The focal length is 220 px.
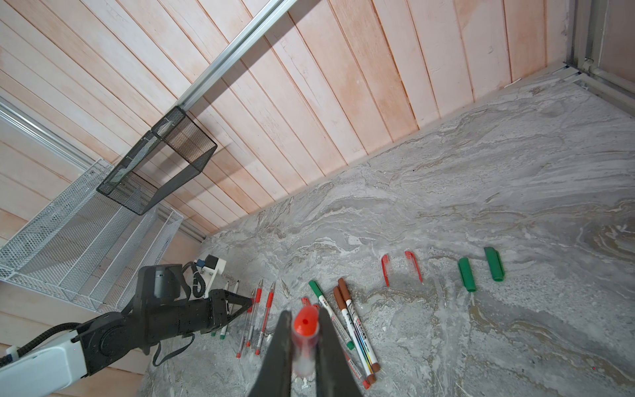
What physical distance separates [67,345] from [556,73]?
0.887 metres

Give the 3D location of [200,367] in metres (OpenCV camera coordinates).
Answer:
(-0.237, 0.377, 0.518)

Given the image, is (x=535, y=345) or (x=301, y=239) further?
(x=301, y=239)

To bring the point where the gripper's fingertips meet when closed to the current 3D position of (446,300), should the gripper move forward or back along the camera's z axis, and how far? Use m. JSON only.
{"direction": "forward", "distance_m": 0.212}

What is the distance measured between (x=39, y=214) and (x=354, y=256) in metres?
0.758

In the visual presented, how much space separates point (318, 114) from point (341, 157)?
139mm

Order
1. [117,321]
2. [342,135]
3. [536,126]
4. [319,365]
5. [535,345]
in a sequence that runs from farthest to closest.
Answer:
[342,135], [536,126], [117,321], [535,345], [319,365]

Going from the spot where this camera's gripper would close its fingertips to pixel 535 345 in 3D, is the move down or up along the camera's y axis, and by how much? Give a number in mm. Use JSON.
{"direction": "down", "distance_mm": 100}

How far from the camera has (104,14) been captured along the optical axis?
0.474m

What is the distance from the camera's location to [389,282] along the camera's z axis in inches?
14.41

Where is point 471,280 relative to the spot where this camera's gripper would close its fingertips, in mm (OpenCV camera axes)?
(228, 57, 201)

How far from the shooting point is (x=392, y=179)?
1.612 ft

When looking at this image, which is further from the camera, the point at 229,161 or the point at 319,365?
the point at 229,161

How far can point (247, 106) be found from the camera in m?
0.581

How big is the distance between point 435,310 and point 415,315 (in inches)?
1.07

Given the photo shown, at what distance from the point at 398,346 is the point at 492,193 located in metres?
0.266

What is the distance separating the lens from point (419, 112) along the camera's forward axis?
1.746ft

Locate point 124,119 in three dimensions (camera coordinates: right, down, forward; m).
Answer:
(-0.512, -0.204, 0.639)

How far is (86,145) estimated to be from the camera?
70.8 centimetres

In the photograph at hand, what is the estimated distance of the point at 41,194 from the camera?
640 mm

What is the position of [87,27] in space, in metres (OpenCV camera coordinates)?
(-0.478, -0.350, 0.492)

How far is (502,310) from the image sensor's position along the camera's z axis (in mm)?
267

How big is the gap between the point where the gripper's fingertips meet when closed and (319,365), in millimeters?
27

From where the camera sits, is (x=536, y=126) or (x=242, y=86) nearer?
(x=536, y=126)

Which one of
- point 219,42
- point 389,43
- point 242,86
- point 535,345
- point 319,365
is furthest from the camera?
point 242,86

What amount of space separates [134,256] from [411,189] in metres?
0.834

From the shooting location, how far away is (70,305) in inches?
24.18
